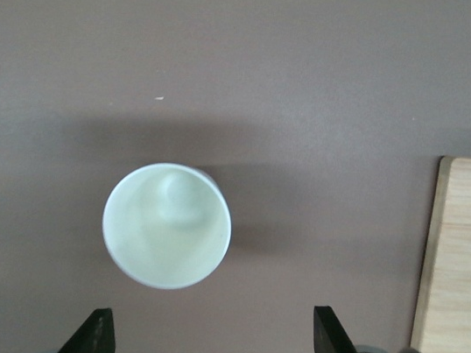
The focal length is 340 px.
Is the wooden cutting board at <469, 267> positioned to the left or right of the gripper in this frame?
Right, judging by the image.

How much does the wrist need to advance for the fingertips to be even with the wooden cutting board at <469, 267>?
About 10.3 cm along the axis.

